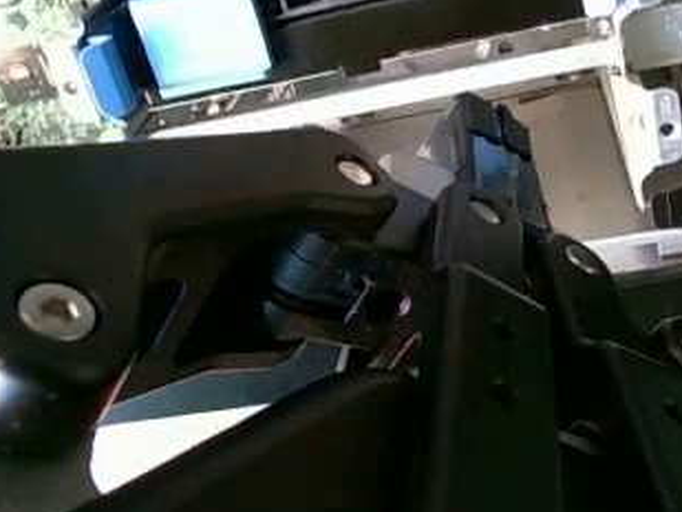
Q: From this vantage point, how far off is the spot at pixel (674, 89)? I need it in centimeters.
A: 17.3 centimeters
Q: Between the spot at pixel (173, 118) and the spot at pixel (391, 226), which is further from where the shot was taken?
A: the spot at pixel (173, 118)
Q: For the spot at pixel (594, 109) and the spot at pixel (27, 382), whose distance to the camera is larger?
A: the spot at pixel (594, 109)
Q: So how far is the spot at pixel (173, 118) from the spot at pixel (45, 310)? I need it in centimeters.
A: 12.9 centimeters
